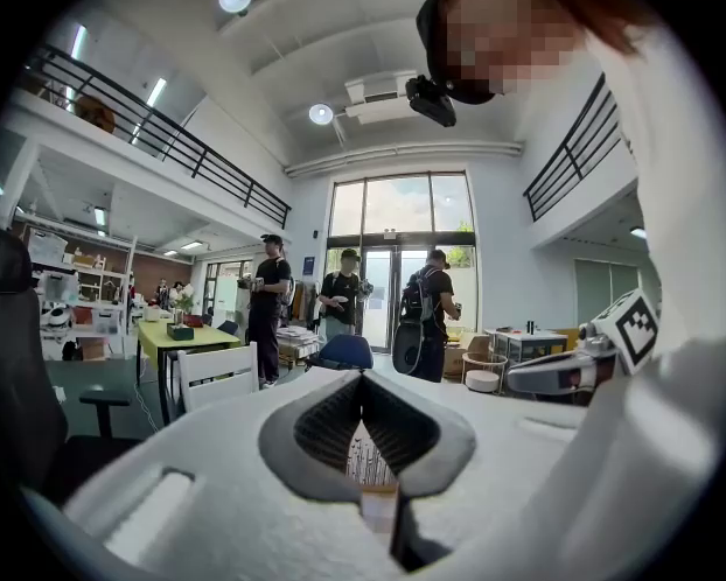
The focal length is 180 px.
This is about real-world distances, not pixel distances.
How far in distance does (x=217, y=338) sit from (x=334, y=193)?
458.8 cm

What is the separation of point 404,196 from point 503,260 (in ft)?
8.833

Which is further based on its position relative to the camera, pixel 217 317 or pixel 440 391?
pixel 217 317

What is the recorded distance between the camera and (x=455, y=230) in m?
3.534

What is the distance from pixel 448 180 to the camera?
12.091ft

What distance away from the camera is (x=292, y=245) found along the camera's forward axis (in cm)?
429.1

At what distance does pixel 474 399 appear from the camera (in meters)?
0.531

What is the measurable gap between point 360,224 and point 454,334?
130.60 inches

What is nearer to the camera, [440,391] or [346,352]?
[440,391]

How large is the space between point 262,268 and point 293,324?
2.053m

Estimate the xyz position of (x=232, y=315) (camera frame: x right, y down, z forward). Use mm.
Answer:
(-3949, 780, 4623)

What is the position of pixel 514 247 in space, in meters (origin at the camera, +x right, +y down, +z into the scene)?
(3.141, -0.872, 2.943)

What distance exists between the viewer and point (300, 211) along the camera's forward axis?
4373mm

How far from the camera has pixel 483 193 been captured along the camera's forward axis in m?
3.213

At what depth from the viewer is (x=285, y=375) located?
2.283 meters

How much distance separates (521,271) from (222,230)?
6.208 meters

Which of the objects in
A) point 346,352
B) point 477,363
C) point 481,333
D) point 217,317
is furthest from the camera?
point 217,317

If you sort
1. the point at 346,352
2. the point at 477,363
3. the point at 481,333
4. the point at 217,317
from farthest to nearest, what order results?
the point at 217,317 > the point at 481,333 > the point at 477,363 > the point at 346,352

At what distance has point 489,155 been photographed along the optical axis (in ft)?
10.159

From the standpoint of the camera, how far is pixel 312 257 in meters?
4.089

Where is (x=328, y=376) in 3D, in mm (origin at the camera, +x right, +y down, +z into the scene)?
(-155, 390, 746)

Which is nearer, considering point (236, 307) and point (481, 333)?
point (481, 333)

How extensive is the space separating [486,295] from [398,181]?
3.435 meters
